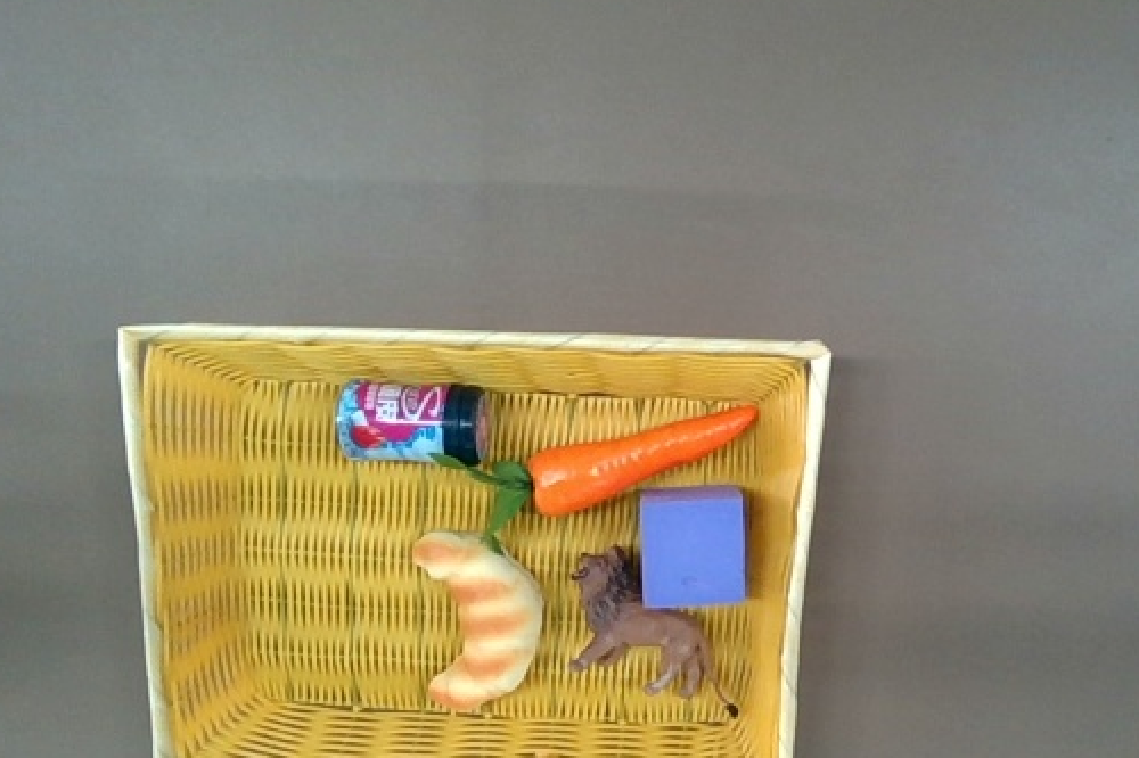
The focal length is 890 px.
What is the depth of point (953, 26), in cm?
51.7
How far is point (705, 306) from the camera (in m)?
0.545
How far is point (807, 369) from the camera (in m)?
0.498
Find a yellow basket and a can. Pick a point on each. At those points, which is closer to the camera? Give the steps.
Yellow basket: pixel (299, 636), depth ≈ 57.9 cm
Can: pixel (386, 419), depth ≈ 50.4 cm
Compare the depths: 50.4 < 57.9
Answer: can
